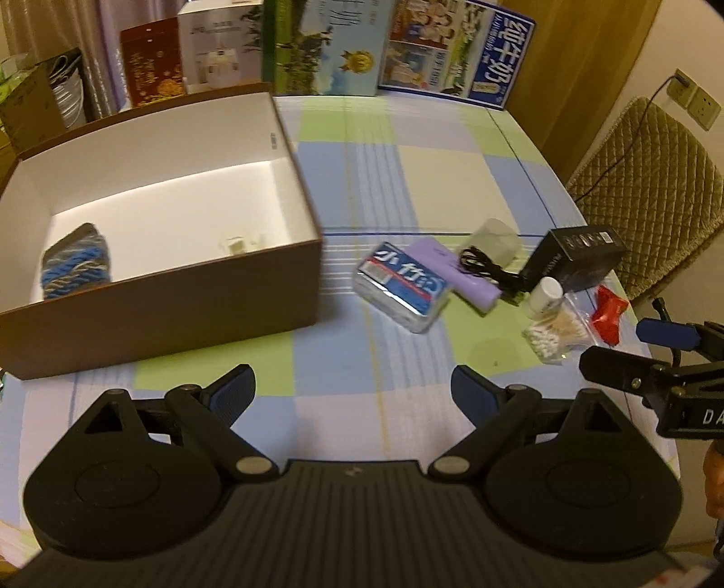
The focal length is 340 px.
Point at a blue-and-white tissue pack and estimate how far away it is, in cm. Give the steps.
Pixel: (402, 285)
Opposite edges: (362, 259), (439, 315)
Size in the image = √((439 - 362)² + (315 - 259)²) = 95 px
Real size ≈ 8.7 cm
Distance from the camera = focal length × real size / size in the image = 340 × 8.7 / 95 = 31.1 cm
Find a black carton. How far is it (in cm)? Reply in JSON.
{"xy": [574, 258], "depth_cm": 28.3}
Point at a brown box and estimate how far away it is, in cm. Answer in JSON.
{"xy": [172, 289], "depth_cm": 19.1}
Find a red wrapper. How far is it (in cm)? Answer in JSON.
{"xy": [608, 312], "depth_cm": 32.1}
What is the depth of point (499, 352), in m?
0.305
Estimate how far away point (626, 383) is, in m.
0.115
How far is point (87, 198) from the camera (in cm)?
33.1
